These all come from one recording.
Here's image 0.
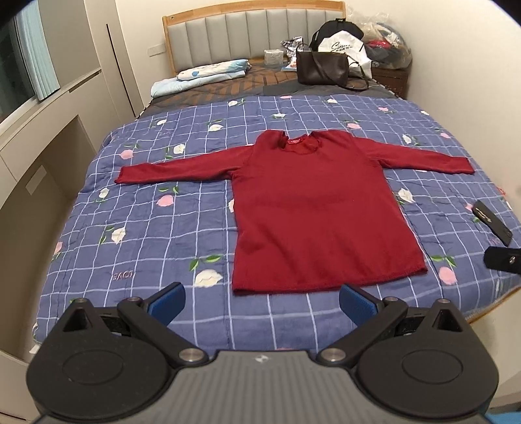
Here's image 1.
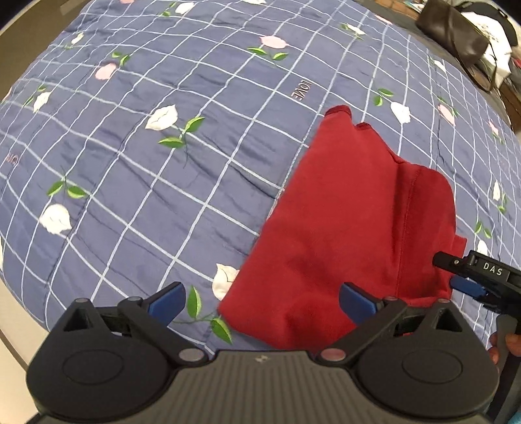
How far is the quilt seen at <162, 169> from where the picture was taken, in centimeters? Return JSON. {"result_cm": 26.0}
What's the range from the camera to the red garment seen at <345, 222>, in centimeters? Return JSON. {"result_cm": 22.0}
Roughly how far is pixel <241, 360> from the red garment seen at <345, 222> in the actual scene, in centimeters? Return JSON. {"result_cm": 18.7}
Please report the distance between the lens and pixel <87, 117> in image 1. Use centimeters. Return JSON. {"result_cm": 26.6}
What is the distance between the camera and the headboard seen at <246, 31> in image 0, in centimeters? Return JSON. {"result_cm": 140.8}
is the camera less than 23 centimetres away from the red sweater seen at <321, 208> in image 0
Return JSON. {"result": false}
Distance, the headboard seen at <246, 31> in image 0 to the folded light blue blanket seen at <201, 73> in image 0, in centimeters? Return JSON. {"result_cm": 59.8}
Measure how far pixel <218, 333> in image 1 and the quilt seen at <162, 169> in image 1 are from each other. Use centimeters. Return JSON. {"result_cm": 19.0}
